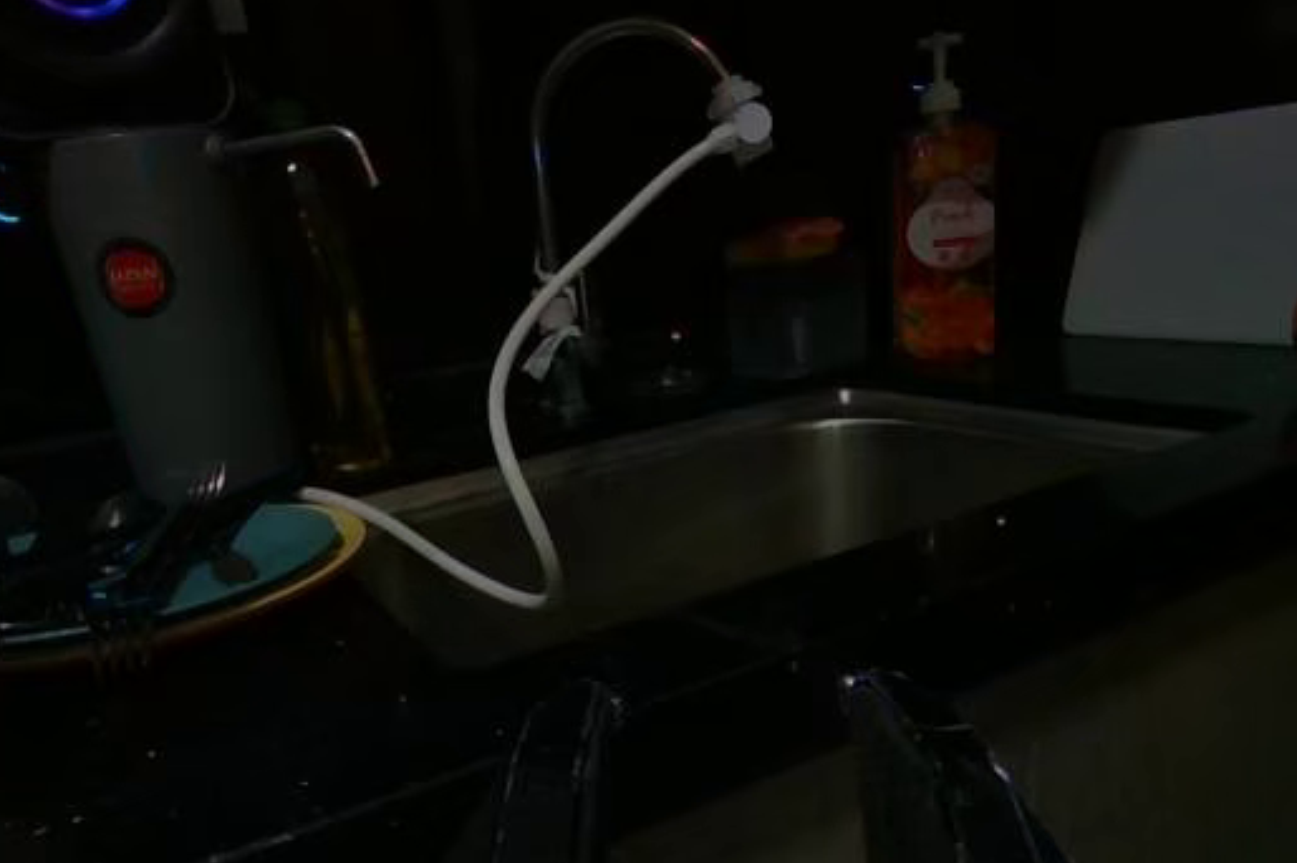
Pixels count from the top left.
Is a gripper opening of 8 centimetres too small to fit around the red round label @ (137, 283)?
no
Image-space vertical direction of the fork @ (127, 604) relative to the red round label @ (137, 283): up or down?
down
